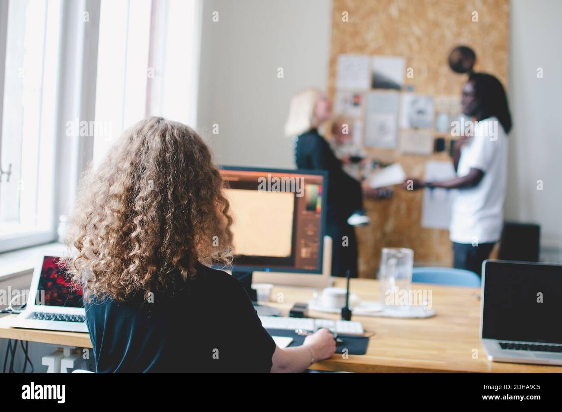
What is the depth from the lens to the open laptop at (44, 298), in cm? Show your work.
Edges: (49, 255), (49, 330)
True size across the view ~ 22.9 cm
Size in pixels = 330 - 255 = 75 px
Focal length ~ 550 px
Distance = focal length * true size / size in pixels = 550 * 22.9 / 75 = 167.9 cm
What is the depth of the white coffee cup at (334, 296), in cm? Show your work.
Edges: (319, 298), (346, 298)
True size across the view ~ 10.0 cm
Size in pixels = 346 - 319 = 27 px
Distance = focal length * true size / size in pixels = 550 * 10.0 / 27 = 203.7 cm
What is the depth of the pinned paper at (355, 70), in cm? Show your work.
Edges: (353, 54), (353, 90)
True size across the view ~ 29.0 cm
Size in pixels = 90 - 54 = 36 px
Distance = focal length * true size / size in pixels = 550 * 29.0 / 36 = 443.1 cm
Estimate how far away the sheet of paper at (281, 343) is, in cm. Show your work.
Edges: (271, 337), (293, 338)
True size across the view ~ 6.5 cm
Size in pixels = sqrt((293 - 271)**2 + (338 - 337)**2) = 22 px
Distance = focal length * true size / size in pixels = 550 * 6.5 / 22 = 162.5 cm
